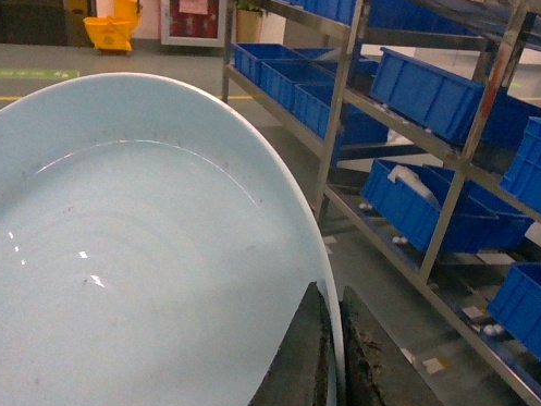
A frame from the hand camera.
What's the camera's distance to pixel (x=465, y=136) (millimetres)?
1274

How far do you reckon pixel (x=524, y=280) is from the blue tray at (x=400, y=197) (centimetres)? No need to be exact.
54

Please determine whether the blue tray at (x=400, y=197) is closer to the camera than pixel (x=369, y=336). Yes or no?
no

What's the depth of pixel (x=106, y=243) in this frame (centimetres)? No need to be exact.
14

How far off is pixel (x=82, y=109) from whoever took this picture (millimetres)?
144

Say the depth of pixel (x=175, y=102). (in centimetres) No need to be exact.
13

